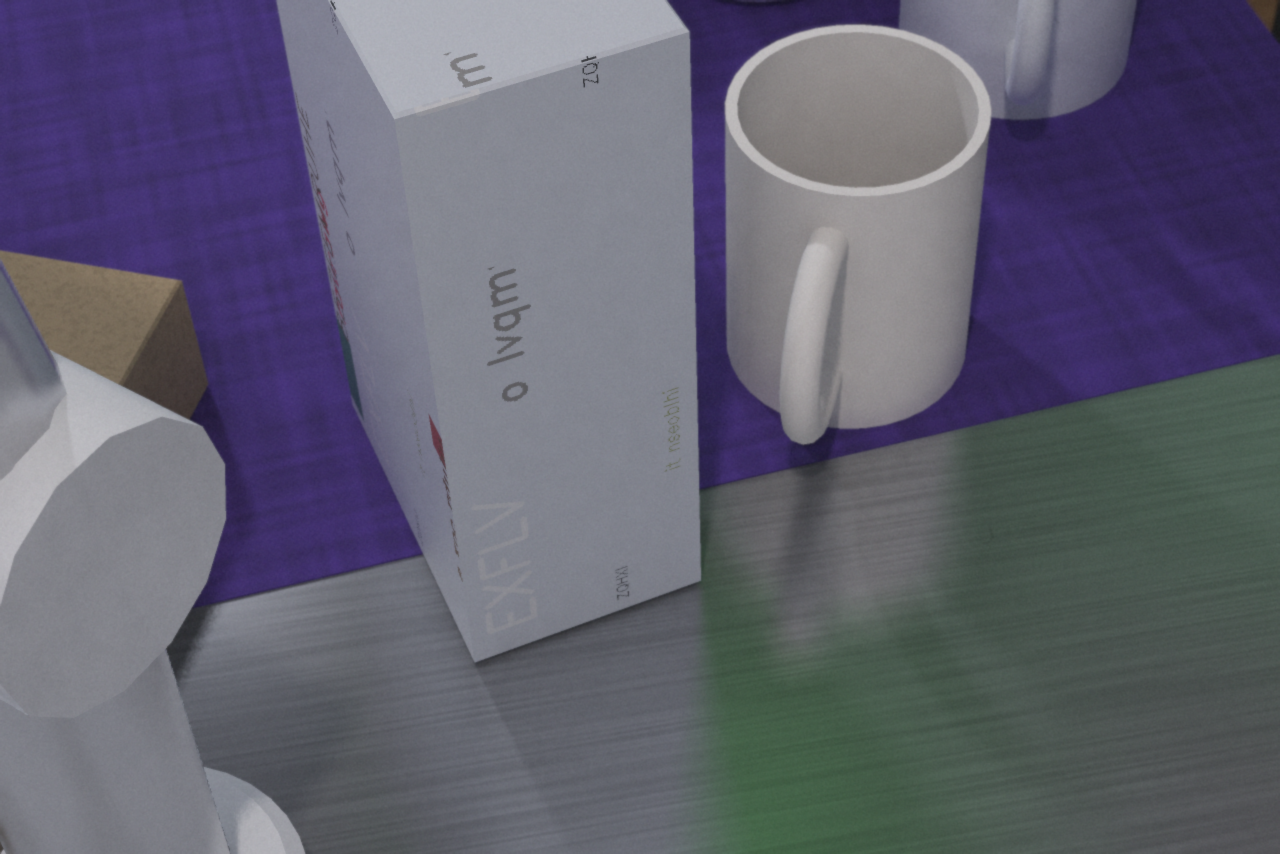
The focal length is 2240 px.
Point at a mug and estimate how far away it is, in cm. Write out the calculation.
Position in the image: (849, 236)
Edge pixels: (857, 25), (857, 427)
Size in the image = 427 − 25 = 402 px
Real size ≈ 10.6 cm
Depth = focal length × real size / size in the image = 2240 × 10.6 / 402 = 59.1 cm
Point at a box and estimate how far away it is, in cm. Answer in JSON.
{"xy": [515, 289], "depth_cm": 46.9}
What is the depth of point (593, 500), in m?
0.528
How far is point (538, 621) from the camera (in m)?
0.551
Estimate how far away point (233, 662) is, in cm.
55.7
